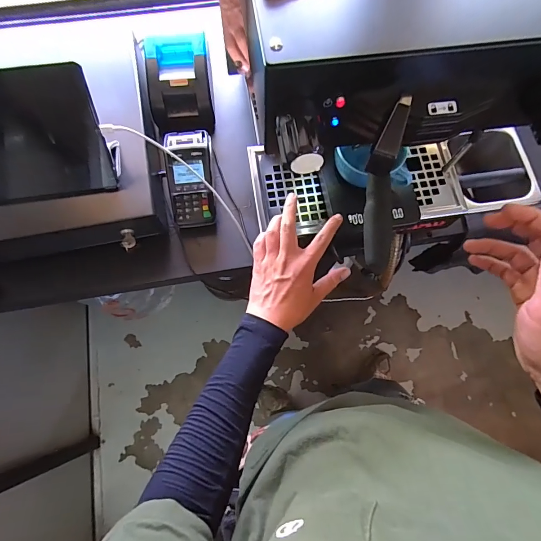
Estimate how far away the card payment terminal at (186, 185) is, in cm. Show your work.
Edge pixels: (186, 132), (193, 227)
Real size ≈ 16.3 cm
Size in pixels = sqrt((193 - 186)^2 + (227 - 132)^2) = 95 px
Focal length ≈ 350 px
Distance from the camera = focal length * real size / size in pixels = 350 * 16.3 / 95 = 60.1 cm
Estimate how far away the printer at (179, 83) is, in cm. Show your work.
Edge pixels: (173, 34), (182, 132)
Real size ≈ 18.0 cm
Size in pixels = sqrt((182 - 173)^2 + (132 - 34)^2) = 98 px
Distance from the camera = focal length * real size / size in pixels = 350 * 18.0 / 98 = 64.3 cm
